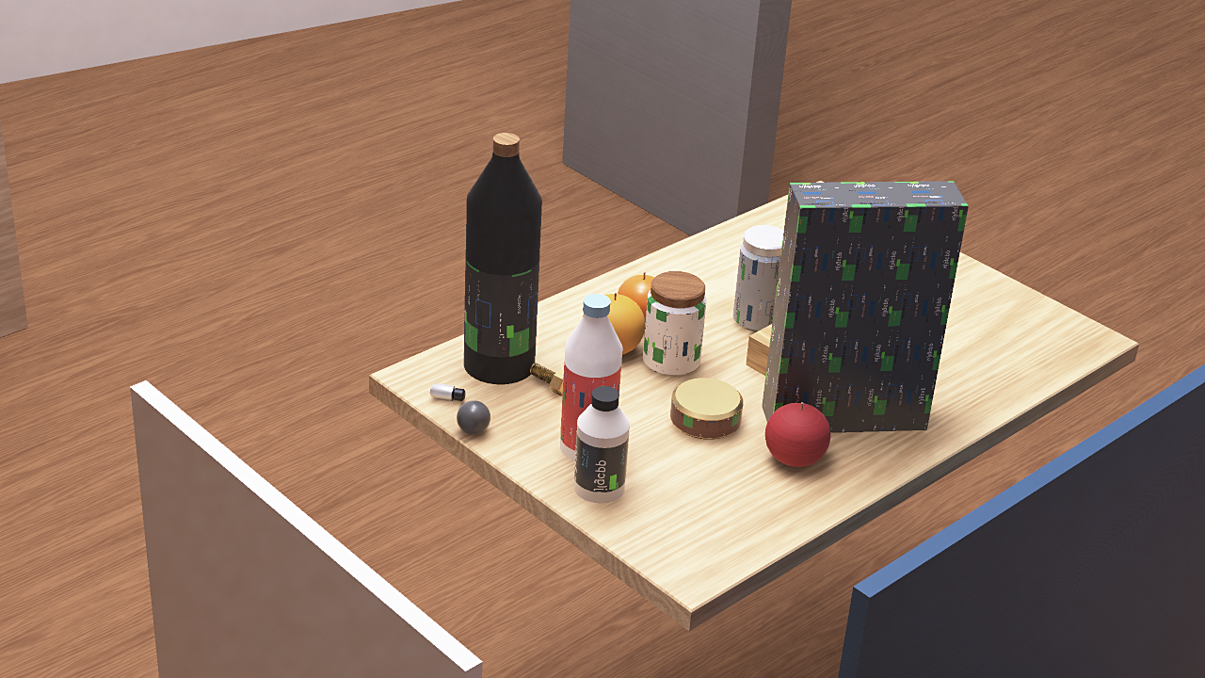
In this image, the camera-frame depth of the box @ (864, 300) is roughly 2.13 m.
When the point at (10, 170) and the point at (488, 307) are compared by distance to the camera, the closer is the point at (488, 307).
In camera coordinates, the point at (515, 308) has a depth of 2.22 m.
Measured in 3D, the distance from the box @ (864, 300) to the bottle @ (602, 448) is 0.35 m.
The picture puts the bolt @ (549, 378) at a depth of 2.27 m.
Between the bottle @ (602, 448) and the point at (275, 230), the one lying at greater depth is the point at (275, 230).
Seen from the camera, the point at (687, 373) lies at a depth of 2.31 m.
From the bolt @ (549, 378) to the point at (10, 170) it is 2.17 m.
